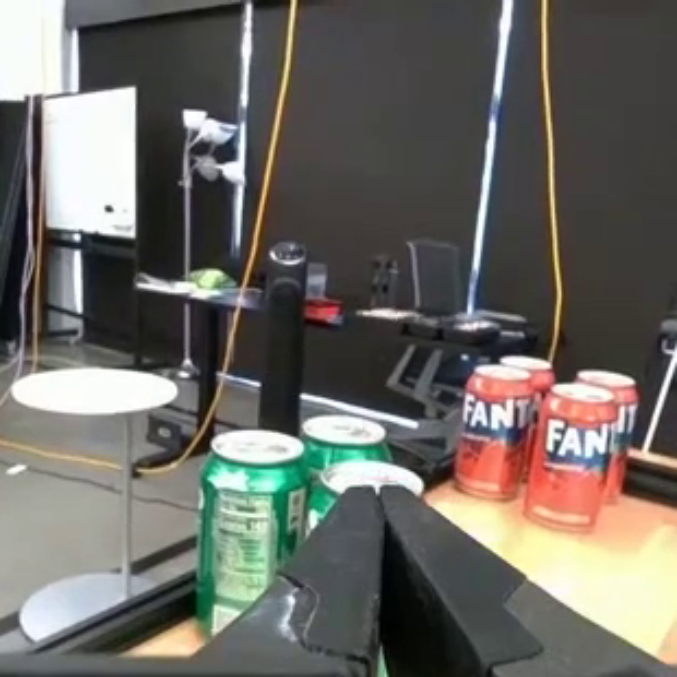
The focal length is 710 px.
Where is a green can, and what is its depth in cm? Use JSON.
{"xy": [343, 437], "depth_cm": 43.2}
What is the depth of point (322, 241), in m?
3.50
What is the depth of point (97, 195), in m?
4.32
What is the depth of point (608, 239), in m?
2.73
